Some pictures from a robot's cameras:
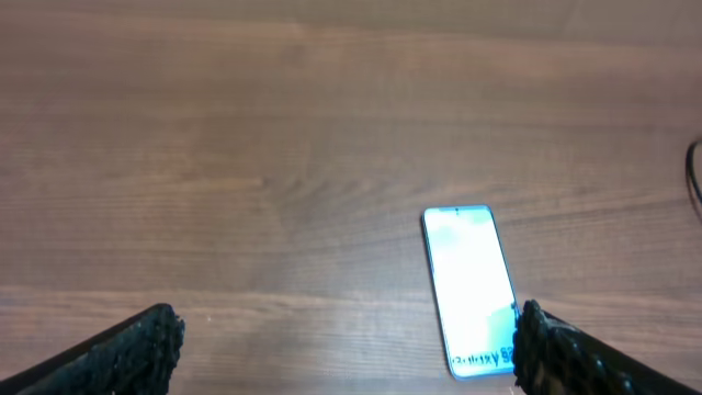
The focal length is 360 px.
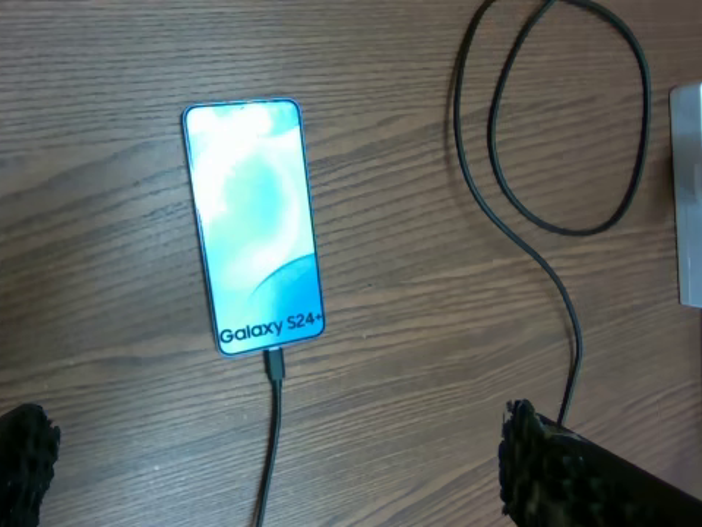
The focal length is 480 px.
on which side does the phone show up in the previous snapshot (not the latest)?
right

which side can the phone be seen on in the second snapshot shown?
left

